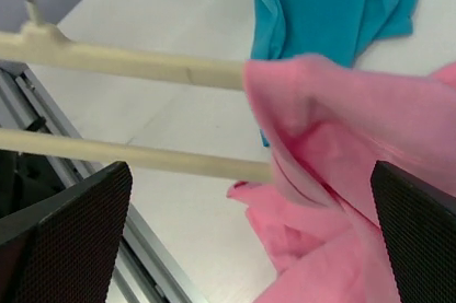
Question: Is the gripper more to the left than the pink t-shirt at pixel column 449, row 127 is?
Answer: yep

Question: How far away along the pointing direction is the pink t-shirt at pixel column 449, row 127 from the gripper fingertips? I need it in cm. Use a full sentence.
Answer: The gripper's remaining advance to be level with the pink t-shirt at pixel column 449, row 127 is 1.9 cm.

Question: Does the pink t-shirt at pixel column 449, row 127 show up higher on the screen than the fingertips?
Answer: Yep.

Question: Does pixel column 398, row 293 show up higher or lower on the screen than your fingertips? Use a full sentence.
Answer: In the picture, pixel column 398, row 293 appears lower than the fingertips.

